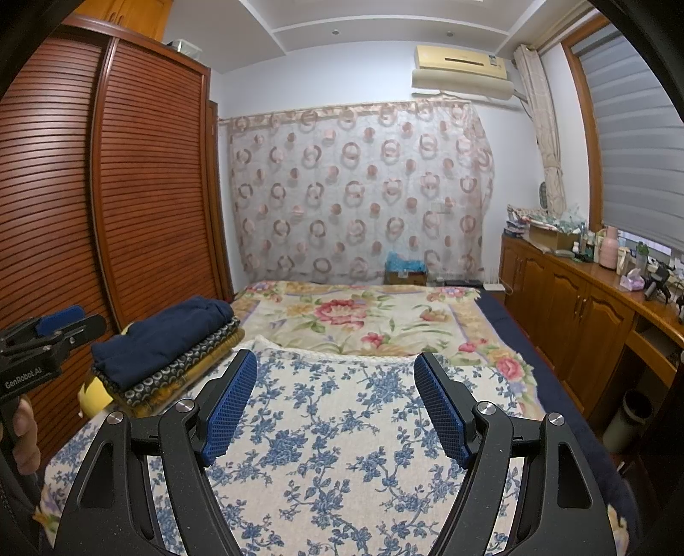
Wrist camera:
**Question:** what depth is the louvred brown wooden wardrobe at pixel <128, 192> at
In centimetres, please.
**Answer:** 73.7 centimetres

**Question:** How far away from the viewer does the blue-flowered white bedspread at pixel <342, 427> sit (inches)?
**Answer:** 12.7 inches

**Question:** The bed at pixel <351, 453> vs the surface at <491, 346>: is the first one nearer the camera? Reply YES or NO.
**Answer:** YES

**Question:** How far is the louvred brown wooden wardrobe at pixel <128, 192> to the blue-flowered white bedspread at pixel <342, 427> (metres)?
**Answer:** 1.056 metres

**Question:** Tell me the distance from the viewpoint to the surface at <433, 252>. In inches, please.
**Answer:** 81.4 inches

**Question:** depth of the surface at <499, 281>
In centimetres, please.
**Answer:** 204.4 centimetres

